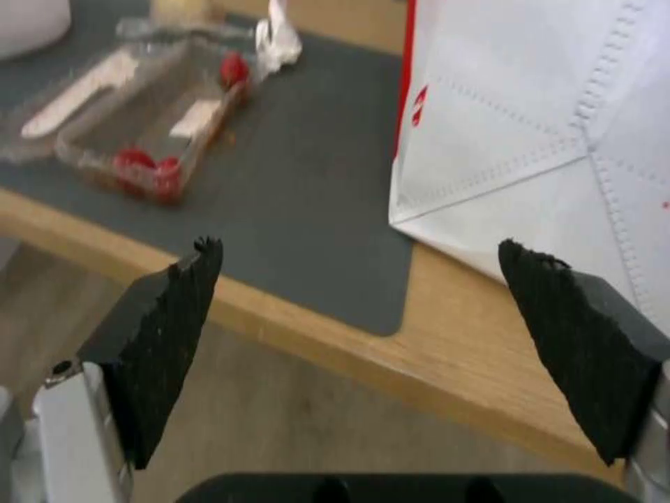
Give the 3D distance separating the spot at pixel (502, 406) and the spot at pixel (493, 199). [centimetres] Answer in JSON. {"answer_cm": 10.0}
Depth of the spot at pixel (447, 92) from the viewer? [centimetres] Answer in JSON. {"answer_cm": 22.1}
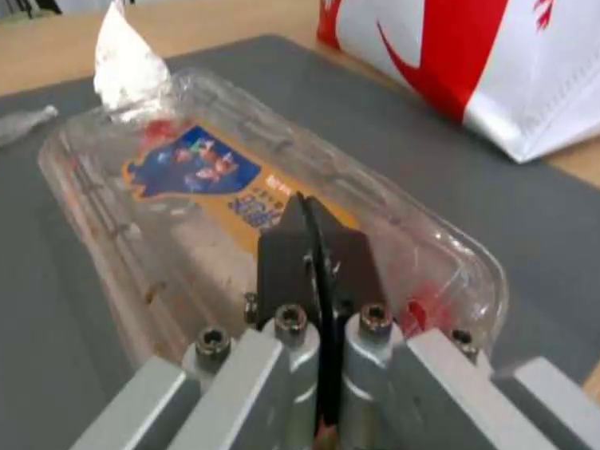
Give the 3D distance separating the spot at pixel (342, 333) and the spot at pixel (542, 33). [centimetres] Answer in JSON. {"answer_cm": 21.2}
Depth of the spot at pixel (566, 249) from the viewer? [centimetres] Answer in JSON. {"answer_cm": 20.5}
